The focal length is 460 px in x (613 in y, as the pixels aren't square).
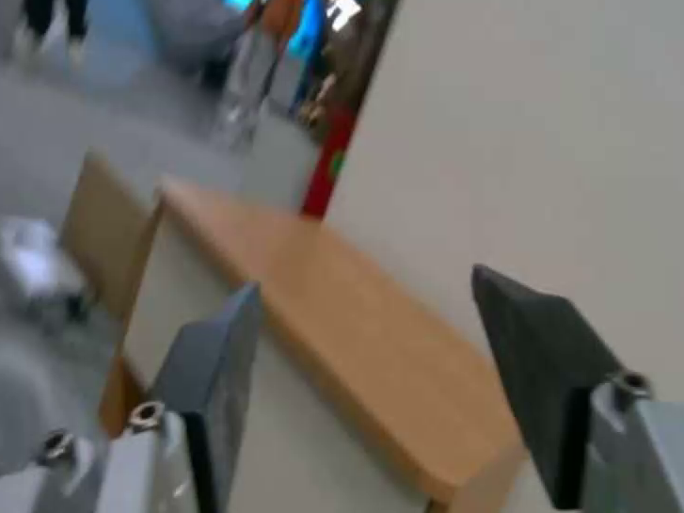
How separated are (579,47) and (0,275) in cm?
115.4

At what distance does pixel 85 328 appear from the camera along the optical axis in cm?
101.5

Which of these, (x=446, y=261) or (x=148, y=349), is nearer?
(x=148, y=349)

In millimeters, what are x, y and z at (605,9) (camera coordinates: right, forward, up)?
(341, 596, 239)

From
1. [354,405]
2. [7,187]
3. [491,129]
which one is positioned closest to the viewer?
[354,405]

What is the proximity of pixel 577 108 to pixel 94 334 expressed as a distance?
995 millimetres

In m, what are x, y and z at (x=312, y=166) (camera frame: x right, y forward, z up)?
(-0.072, 1.153, 0.169)

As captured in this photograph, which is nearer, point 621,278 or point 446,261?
point 621,278

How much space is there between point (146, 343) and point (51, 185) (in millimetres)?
1174

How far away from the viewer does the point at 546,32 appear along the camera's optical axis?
2.083 ft

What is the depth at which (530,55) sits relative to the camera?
2.117 ft

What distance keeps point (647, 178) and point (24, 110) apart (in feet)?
6.907

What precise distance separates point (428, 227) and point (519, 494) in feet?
1.026

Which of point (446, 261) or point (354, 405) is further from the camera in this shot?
point (446, 261)

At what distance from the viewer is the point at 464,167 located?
0.691 m

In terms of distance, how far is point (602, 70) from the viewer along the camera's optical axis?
596mm

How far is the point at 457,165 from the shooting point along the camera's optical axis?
0.697m

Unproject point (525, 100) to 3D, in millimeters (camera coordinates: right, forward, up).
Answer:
(257, 646, 164)

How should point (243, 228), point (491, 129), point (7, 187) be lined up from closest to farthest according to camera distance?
point (243, 228), point (491, 129), point (7, 187)

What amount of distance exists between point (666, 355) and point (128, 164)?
76.59 inches

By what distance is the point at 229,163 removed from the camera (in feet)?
9.631

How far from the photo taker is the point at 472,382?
51.9cm

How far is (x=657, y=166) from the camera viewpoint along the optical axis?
55.9 cm
